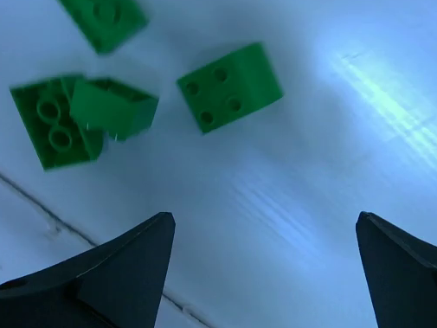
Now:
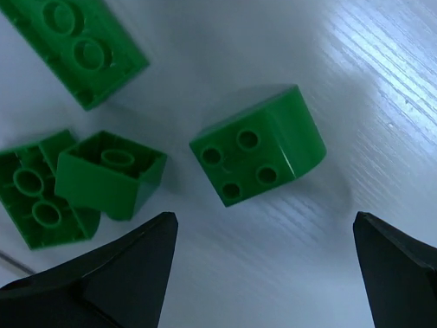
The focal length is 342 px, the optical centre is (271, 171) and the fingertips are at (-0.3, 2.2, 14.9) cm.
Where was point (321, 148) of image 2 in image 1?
[280, 90]
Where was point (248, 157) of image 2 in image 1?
[220, 89]
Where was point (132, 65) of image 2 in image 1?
[135, 23]
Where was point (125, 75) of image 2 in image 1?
[129, 31]
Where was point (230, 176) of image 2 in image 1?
[206, 105]
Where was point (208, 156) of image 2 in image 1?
[190, 88]
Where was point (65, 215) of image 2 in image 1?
[75, 141]
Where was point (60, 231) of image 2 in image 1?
[69, 154]
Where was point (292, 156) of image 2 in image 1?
[254, 90]
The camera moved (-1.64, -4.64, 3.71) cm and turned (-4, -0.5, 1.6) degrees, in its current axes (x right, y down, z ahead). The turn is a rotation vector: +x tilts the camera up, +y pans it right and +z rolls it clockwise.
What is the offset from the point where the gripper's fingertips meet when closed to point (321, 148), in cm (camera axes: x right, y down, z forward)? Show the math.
Match in image 1: (280, 90)
Lens distortion: small
Corrected for the turn = (280, 90) rotated by (4, 0.5, -1.6) degrees = (281, 64)
Parallax in y = 64 − 148 = -84 px
Pixels from centre = 64 − 171 = -107 px
Depth = (focal length × move down − pixels from centre × move ahead) / parallax = (342 × (-4.64) − (-107) × 3.71) / (-84) = (-1586.88 − (-396.97)) / (-84) = -1189.91 / (-84) = 14.2 cm
Right of the camera = (x − centre x) × depth / focal length = (321 − 271) × 14.2 / 342 = 2.1 cm
Down from the camera = (y − centre y) × depth / focal length = (148 − 171) × 14.2 / 342 = -1.0 cm
From the fingertips = (right, down, depth) − fingertips = (2.1, -1.0, 14.2) − (-0.3, 2.2, 14.9) = (2.4, -3.2, -0.7) cm
Between the fingers? no
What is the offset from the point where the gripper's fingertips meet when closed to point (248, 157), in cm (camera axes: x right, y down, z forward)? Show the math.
Match in image 1: (220, 89)
Lens distortion: small
Corrected for the turn = (220, 89) rotated by (4, 0.5, -1.6) degrees = (219, 65)
Parallax in y = 65 − 157 = -92 px
Pixels from centre = 65 − 171 = -106 px
Depth = (focal length × move down − pixels from centre × move ahead) / parallax = (342 × (-4.64) − (-106) × 3.71) / (-92) = (-1586.88 − (-393.26)) / (-92) = -1193.62 / (-92) = 13.0 cm
Right of the camera = (x − centre x) × depth / focal length = (248 − 271) × 13.0 / 342 = -0.9 cm
Down from the camera = (y − centre y) × depth / focal length = (157 − 171) × 13.0 / 342 = -0.5 cm
From the fingertips = (right, down, depth) − fingertips = (-0.9, -0.5, 13.0) − (-0.3, 2.2, 14.9) = (-0.6, -2.7, -1.9) cm
Between the fingers? no
